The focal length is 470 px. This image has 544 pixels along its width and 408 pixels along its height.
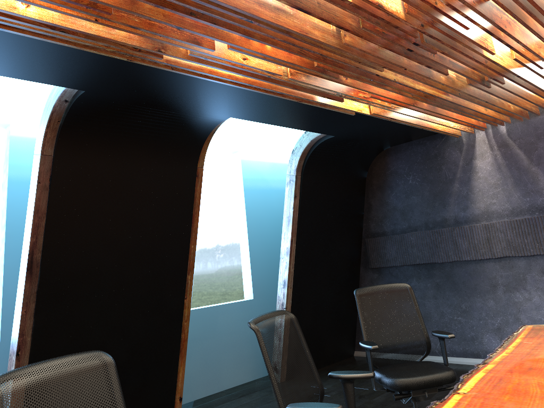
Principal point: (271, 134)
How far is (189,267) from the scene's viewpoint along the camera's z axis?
517 centimetres

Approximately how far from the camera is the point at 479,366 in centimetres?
271

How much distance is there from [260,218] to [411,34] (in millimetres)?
4743

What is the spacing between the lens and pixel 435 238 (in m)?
6.55

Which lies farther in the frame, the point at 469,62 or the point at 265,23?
the point at 469,62

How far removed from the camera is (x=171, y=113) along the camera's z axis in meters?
4.55

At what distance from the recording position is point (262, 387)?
5990 mm

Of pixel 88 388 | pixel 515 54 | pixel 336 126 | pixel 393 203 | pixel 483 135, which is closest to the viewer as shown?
pixel 88 388

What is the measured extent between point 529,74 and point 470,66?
1.09 m

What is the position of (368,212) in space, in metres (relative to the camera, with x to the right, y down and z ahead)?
(1.53, 1.24, 7.40)

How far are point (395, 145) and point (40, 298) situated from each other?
5176mm

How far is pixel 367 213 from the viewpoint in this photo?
740cm

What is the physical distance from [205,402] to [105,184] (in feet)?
10.1

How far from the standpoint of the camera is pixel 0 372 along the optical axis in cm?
445

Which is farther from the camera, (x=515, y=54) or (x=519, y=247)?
(x=519, y=247)

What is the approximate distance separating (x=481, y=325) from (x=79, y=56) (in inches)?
226

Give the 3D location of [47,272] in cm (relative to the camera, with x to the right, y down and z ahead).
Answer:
(-198, 122, 410)

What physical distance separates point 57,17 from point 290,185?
4305mm

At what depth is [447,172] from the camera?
6558mm

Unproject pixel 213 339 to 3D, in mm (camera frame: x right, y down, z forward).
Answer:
(-776, 2711, 6158)

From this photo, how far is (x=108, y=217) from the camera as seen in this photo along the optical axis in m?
4.49

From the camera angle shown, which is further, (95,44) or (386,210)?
(386,210)

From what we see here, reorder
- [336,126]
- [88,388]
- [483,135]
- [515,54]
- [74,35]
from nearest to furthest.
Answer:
[88,388] < [74,35] < [515,54] < [336,126] < [483,135]
